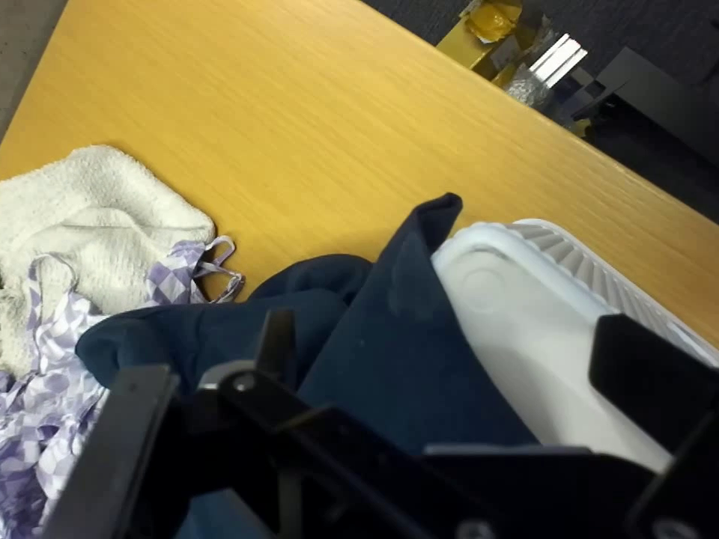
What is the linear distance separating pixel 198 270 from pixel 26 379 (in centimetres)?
13.9

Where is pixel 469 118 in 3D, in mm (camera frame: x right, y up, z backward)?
(65, 89, -326)

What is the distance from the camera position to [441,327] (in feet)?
0.550

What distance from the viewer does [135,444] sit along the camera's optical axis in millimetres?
90

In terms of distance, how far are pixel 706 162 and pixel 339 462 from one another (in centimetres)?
104.1

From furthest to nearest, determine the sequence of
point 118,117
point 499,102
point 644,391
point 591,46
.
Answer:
point 591,46 > point 118,117 > point 499,102 > point 644,391

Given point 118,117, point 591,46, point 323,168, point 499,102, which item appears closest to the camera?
point 499,102

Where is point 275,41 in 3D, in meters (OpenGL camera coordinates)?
(-0.058, 0.158, -0.380)

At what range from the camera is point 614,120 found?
0.983m

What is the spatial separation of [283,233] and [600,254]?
199mm

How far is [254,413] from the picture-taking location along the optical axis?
0.100 metres

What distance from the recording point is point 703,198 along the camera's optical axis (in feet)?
3.065

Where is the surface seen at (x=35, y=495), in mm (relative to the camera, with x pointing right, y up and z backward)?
(-203, -142, -341)

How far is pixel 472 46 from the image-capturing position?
72.9cm

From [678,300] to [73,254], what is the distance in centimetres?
39.2

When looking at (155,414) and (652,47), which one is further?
(652,47)

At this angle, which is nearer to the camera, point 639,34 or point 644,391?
point 644,391

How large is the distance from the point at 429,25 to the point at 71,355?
0.954 metres

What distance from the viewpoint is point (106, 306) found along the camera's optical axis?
384mm

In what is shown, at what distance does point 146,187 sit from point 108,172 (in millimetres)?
35

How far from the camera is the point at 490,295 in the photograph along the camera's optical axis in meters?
0.165

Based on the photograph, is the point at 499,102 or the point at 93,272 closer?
the point at 499,102

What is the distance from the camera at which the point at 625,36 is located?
0.975 meters
